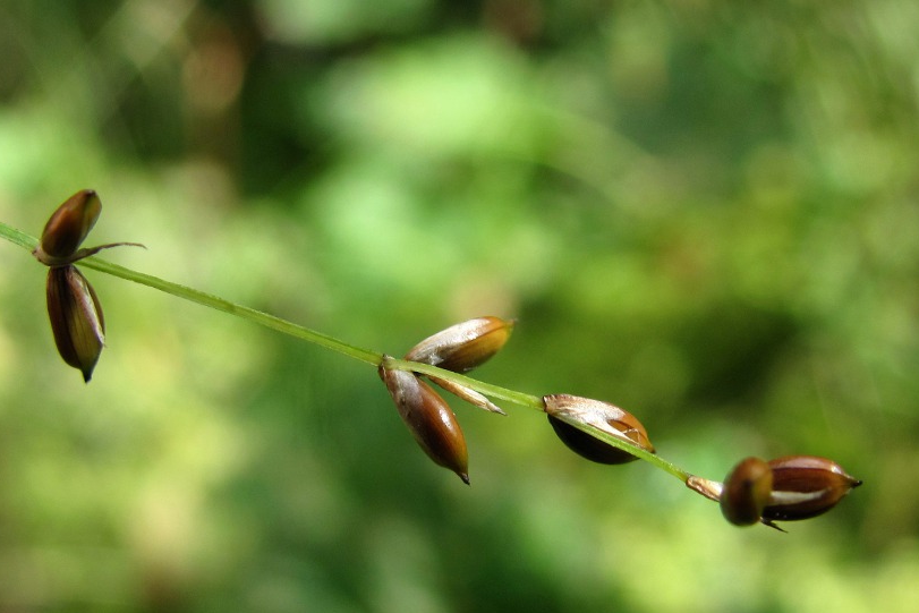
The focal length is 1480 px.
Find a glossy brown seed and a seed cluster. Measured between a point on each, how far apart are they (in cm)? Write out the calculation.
Glossy brown seed: at (427, 418), depth ≈ 3.9 cm
Seed cluster: at (437, 422), depth ≈ 3.9 cm
Gap across the image ≈ 0.0 cm
Depth gap = 3.9 - 3.9 = 0.0 cm
Total distance = sqrt(gap across the image^2 + depth gap^2) = sqrt(0.0^2 + 0.0^2) = 0.0 cm
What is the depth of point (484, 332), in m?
0.040
